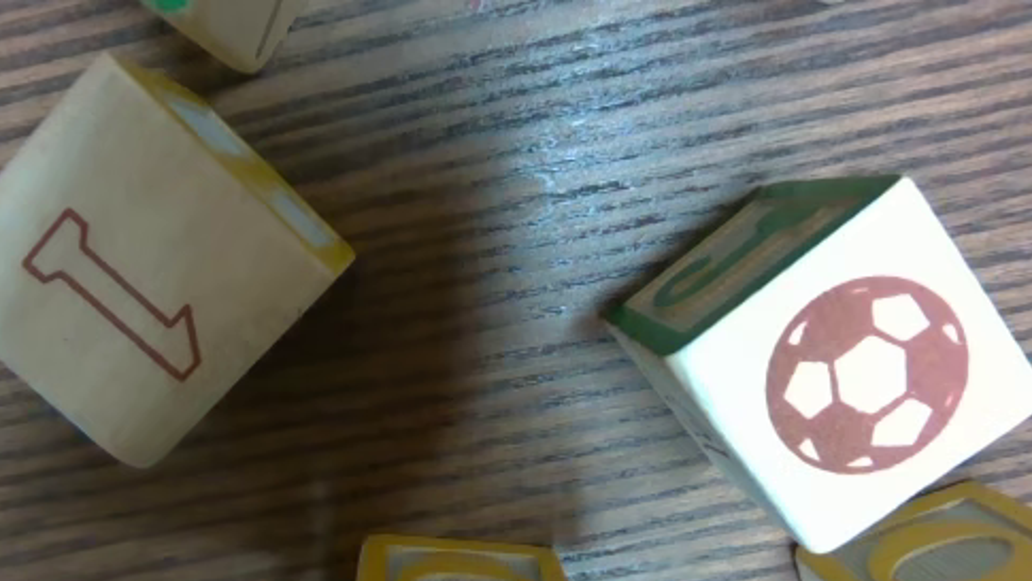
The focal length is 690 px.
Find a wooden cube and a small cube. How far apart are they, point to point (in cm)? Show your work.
Wooden cube: pixel (135, 258), depth ≈ 6.8 cm
Small cube: pixel (816, 339), depth ≈ 7.1 cm
Gap in the image plane ≈ 6.9 cm
Depth gap = 7.1 - 6.8 = 0.3 cm
Total distance = √(gap in the image plane² + depth gap²) = √(6.9² + 0.3²) = 6.9 cm
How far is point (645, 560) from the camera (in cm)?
11.1
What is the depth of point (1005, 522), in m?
0.097
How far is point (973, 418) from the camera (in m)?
0.074
